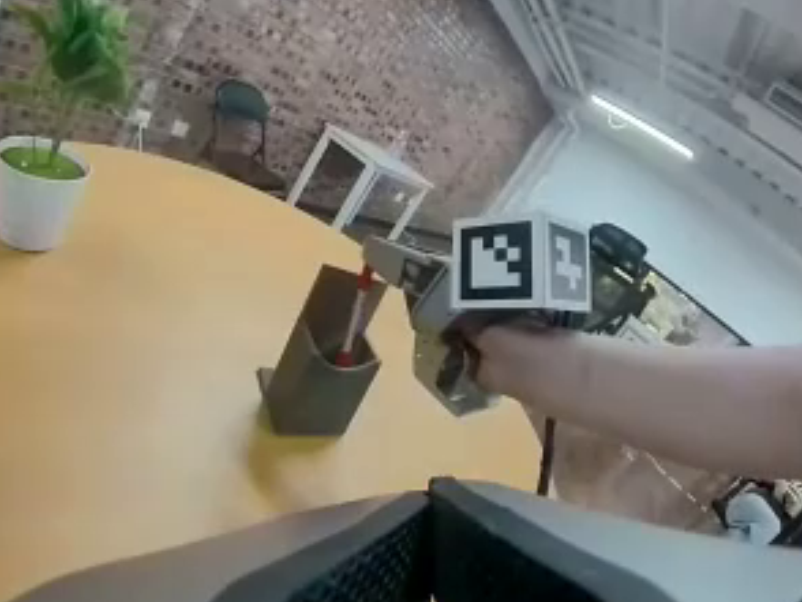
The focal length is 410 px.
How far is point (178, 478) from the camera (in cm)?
27.8
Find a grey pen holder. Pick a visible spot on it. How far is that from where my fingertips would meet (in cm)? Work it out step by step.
Where the fingertips would meet: pixel (454, 476), depth ≈ 11.0 cm
Grey pen holder: pixel (309, 393), depth ≈ 37.6 cm
Ahead = object depth - fingertip depth = 37.6 - 11.0 = 26.6 cm
Right of the fingertips ≈ -11.9 cm
Down from the fingertips ≈ 4.7 cm
Total distance = √(ahead² + right² + down²) = √(26.6² + (-11.9)² + 4.7²) = 29.5 cm
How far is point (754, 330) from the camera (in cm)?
368.2
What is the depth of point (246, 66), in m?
2.093
